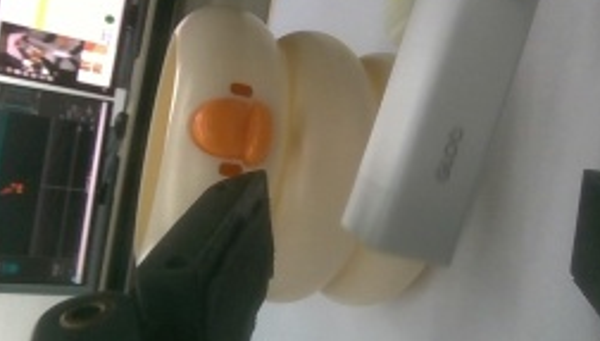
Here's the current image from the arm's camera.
Prompt: I'd like to know the distance between the surface at (65, 218) and the surface at (296, 306). In centimeters, please.
Response: 150.3 centimeters

Prompt: Measure the surface at (108, 134) to the surface at (444, 327), straight line. In centimeters, please.
Response: 165.1 centimeters

Prompt: What is the depth value of the surface at (36, 158) in centimeters?
Response: 164.3 centimeters

Prompt: What depth would a depth sensor at the camera report for the surface at (296, 306) in centimeters?
Response: 31.5 centimeters

Prompt: depth of the surface at (108, 134)
In centimeters, please.
Response: 169.4 centimeters

